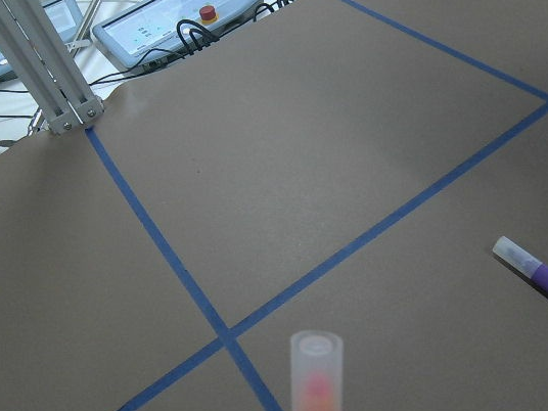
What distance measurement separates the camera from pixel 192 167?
51.8 centimetres

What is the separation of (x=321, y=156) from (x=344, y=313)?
178 millimetres

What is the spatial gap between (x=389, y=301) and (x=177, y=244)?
0.667 ft

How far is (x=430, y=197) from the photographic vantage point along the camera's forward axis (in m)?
0.427

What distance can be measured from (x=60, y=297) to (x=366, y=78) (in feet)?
1.317

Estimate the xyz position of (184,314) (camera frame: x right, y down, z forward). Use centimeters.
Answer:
(-7.5, 9.2, 40.2)

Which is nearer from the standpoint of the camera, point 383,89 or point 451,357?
point 451,357

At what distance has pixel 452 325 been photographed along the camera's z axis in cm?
34.9

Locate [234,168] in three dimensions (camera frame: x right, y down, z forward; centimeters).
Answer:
(-4.2, -4.0, 50.4)

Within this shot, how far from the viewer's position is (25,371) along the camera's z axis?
399 millimetres

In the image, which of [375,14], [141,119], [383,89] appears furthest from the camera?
[375,14]

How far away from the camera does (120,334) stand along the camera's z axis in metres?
0.403

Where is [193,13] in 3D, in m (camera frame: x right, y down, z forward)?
(-0.153, -0.366, 0.911)

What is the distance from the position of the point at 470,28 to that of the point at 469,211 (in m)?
0.289

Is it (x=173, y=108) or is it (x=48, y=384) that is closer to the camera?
(x=48, y=384)

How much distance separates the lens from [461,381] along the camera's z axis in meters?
0.323

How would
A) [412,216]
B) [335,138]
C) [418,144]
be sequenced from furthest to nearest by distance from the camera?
[335,138]
[418,144]
[412,216]

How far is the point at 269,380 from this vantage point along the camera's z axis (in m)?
0.351

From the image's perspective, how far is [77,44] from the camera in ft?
3.096

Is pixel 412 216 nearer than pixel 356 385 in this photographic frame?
No

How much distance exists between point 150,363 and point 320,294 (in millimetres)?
146

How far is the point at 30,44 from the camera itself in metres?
0.524

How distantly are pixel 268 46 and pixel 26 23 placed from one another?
0.289 meters
